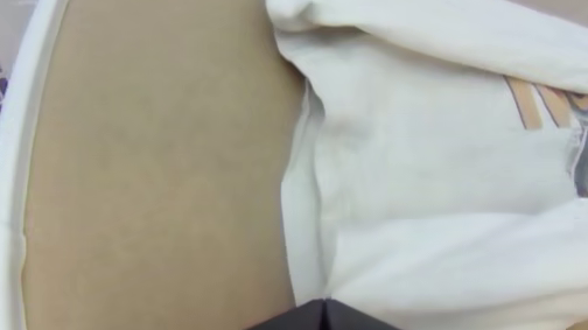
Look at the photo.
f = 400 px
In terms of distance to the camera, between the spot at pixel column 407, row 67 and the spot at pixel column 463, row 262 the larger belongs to the spot at pixel column 407, row 67.
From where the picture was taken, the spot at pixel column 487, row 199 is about twenty-two centimetres away.
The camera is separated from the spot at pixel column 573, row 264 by thirteen centimetres.
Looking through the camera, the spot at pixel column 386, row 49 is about twenty-five centimetres away.
